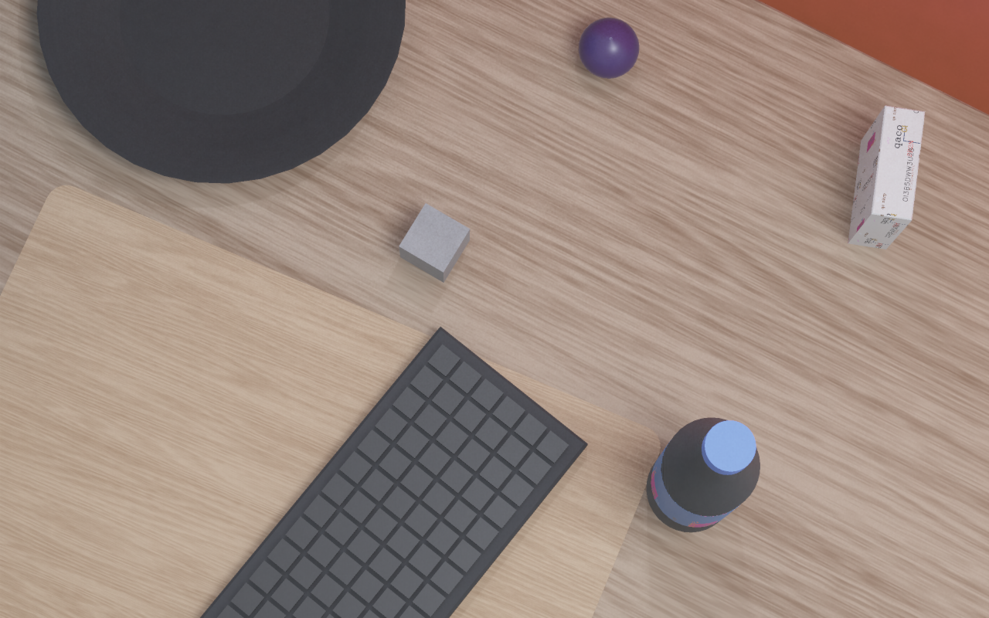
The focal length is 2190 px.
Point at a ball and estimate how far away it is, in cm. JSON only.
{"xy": [609, 48], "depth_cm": 152.2}
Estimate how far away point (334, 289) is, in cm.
153.0
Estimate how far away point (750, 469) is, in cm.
134.7
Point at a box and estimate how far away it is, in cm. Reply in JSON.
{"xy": [886, 178], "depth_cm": 145.7}
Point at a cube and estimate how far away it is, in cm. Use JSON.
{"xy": [434, 242], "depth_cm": 150.1}
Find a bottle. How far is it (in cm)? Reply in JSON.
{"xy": [703, 474], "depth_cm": 132.4}
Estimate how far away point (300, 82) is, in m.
1.55
